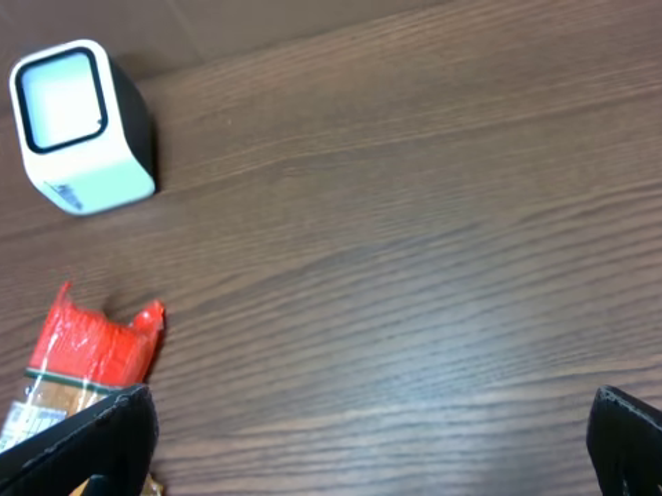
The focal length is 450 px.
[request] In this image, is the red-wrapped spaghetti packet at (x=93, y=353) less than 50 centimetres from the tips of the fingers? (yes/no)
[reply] yes
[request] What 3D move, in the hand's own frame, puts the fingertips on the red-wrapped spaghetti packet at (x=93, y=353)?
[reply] 19.0 centimetres left, 12.2 centimetres down and 17.2 centimetres forward
